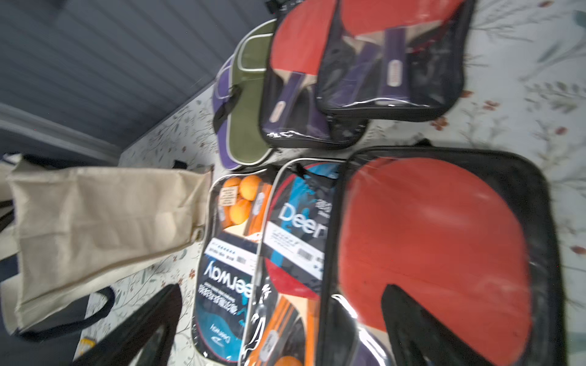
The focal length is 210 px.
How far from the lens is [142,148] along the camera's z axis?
2.203ft

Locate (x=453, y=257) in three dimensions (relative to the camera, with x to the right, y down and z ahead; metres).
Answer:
(0.148, 0.063, 0.180)

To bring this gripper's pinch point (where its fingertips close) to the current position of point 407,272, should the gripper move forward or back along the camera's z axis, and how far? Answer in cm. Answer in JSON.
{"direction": "forward", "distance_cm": 8.9}

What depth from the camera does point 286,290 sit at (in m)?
0.245

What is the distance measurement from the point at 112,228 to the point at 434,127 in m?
0.454

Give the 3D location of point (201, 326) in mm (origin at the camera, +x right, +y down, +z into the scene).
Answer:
(-126, 209, 314)

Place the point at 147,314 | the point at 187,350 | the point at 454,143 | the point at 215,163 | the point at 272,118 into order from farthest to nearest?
the point at 215,163 > the point at 187,350 > the point at 272,118 > the point at 454,143 > the point at 147,314

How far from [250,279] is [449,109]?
0.320 meters

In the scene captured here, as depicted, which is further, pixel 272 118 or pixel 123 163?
pixel 123 163

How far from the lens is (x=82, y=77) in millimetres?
518

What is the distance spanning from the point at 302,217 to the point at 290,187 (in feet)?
0.148

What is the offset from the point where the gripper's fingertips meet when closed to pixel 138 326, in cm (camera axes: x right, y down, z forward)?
(-4.7, -0.7, -3.0)

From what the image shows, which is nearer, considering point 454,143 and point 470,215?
point 470,215

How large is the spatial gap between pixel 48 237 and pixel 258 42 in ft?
1.402

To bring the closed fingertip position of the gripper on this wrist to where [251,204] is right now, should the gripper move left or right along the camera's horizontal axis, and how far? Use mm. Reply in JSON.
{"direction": "left", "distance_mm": 54}

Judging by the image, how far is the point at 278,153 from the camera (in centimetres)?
37.0

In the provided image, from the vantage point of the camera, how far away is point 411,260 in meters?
0.187

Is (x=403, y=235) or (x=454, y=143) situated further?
(x=454, y=143)

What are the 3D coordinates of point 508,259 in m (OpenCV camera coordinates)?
(0.187, 0.062, 0.171)

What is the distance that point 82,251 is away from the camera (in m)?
0.268

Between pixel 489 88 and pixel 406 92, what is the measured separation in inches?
3.59

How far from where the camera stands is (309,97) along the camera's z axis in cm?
31.3

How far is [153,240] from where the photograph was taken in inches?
13.48

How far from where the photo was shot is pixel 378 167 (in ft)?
0.739

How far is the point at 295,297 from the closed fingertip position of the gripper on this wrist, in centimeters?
16.2

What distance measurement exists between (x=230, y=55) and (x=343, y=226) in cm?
49.3

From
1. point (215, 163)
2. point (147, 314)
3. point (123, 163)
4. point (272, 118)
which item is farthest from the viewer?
point (123, 163)
